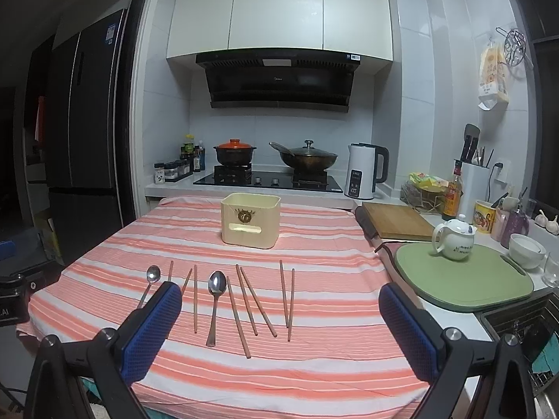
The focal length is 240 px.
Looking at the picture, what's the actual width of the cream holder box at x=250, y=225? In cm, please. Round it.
17 cm.
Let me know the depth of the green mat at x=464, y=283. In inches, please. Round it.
15 in.
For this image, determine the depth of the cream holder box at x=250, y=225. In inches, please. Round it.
26 in.
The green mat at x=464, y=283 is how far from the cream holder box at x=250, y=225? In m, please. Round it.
0.57 m.
